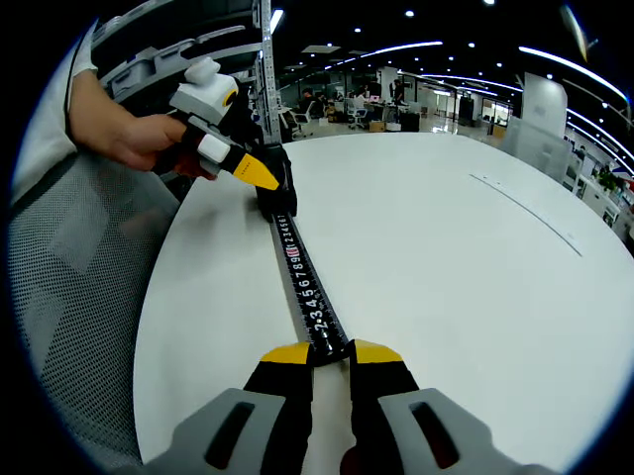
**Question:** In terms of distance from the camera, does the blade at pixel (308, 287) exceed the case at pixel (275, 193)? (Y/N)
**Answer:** N

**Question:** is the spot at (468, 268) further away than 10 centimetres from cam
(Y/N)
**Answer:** Y

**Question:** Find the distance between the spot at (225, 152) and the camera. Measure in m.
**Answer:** Maybe 0.186 metres.

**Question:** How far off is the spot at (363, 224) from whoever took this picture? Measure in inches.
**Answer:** That's 9.3 inches.

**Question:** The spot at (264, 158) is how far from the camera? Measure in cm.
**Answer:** The depth is 22.5 centimetres.

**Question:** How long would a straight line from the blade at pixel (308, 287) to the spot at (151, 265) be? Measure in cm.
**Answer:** My estimate is 23.8 centimetres.

